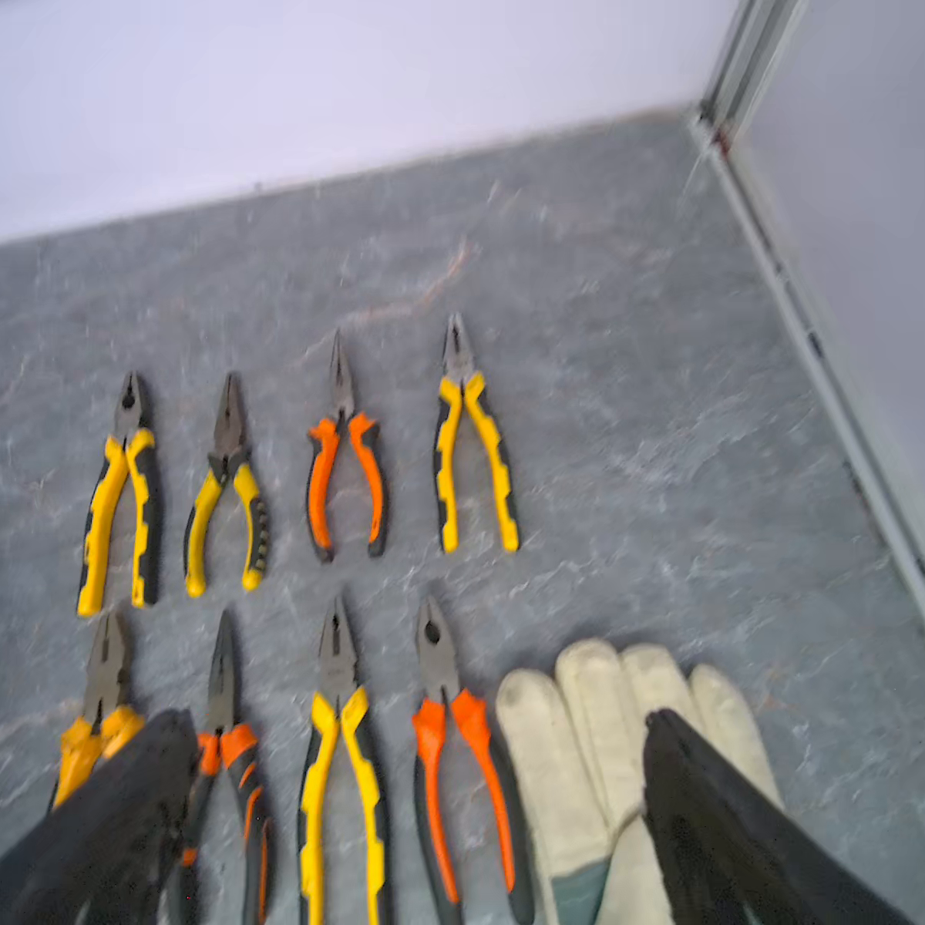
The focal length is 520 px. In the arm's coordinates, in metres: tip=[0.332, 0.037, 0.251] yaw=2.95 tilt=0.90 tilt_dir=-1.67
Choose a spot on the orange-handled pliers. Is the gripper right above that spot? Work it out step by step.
Orange-handled pliers: at (434, 644)
Going straight down, the gripper lands at: (456, 718)
Error right in the picture ~ -0.014 m
Error up in the picture ~ 0.038 m
Picture right, in the arm's axes = (cos(yaw), sin(yaw)) = (cos(2.95), sin(2.95)) = (-0.982, 0.190)
Picture up, in the arm's axes = (-sin(yaw), cos(yaw)) = (-0.190, -0.982)
Move = error right * picture right + error up * picture up = -0.014 * (-0.982, 0.190) + 0.038 * (-0.190, -0.982) = (0.007, -0.040) m
Target = tip + move = (0.332, 0.037) + (0.007, -0.040) = (0.339, -0.003) m
Length of the move = sqrt(0.007**2 + (-0.040)**2) = 0.041 m
Lined up (within 0.02 m)? 0.041 >= 0.02, so no
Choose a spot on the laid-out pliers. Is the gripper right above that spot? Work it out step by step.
Laid-out pliers: at (131, 464)
Going straight down, the gripper lands at: (456, 718)
Error right in the picture ~ -0.237 m
Error up in the picture ~ 0.155 m
Picture right, in the arm's axes = (cos(yaw), sin(yaw)) = (cos(2.95), sin(2.95)) = (-0.982, 0.190)
Picture up, in the arm's axes = (-sin(yaw), cos(yaw)) = (-0.190, -0.982)
Move = error right * picture right + error up * picture up = -0.237 * (-0.982, 0.190) + 0.155 * (-0.190, -0.982) = (0.203, -0.197) m
Target = tip + move = (0.332, 0.037) + (0.203, -0.197) = (0.535, -0.160) m
Length of the move = sqrt(0.203**2 + (-0.197)**2) = 0.283 m
Lined up (within 0.02 m)? 0.283 >= 0.02, so no
